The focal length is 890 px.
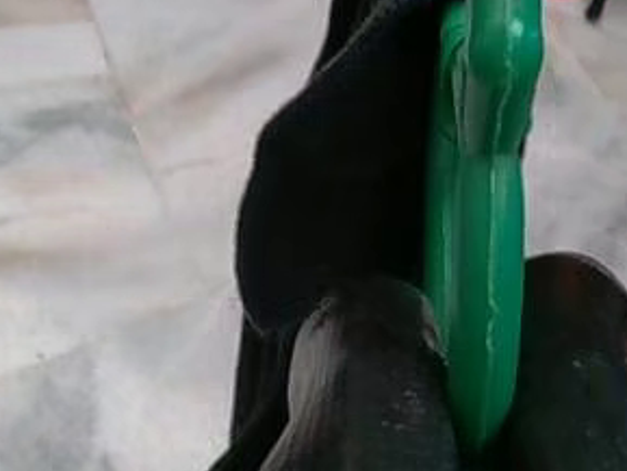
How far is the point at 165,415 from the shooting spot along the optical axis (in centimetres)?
93.3

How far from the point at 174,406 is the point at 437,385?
2.954ft

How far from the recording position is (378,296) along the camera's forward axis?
0.255 ft

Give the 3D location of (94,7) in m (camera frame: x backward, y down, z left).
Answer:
(-1.287, -0.323, 0.308)

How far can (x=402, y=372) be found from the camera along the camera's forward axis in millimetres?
67

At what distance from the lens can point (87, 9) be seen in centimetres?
128.4

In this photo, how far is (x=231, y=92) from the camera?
3.945ft

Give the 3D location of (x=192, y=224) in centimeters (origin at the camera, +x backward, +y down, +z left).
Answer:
(-107.2, -1.2, 14.3)

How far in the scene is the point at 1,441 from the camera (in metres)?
0.915

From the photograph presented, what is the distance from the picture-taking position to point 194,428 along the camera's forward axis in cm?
92.6

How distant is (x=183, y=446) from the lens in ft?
3.003

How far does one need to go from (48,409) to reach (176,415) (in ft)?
0.433

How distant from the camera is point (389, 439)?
0.201 ft

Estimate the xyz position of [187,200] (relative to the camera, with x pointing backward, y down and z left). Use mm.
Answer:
(-1093, -42, 151)

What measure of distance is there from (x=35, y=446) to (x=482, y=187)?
92.2cm
